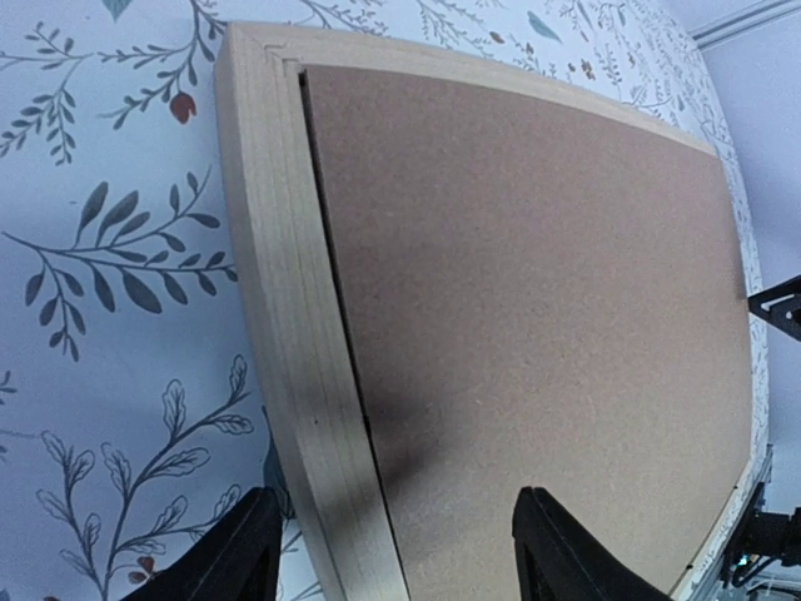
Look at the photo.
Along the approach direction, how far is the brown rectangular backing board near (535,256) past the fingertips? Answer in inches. roughly 3.1 in
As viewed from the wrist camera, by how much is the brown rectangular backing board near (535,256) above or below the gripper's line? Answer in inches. up: 1.4 in
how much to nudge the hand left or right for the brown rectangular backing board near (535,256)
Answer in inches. right: 1.9 in
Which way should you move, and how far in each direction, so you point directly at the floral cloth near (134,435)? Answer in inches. left: 2.7 in, then up: 0.5 in
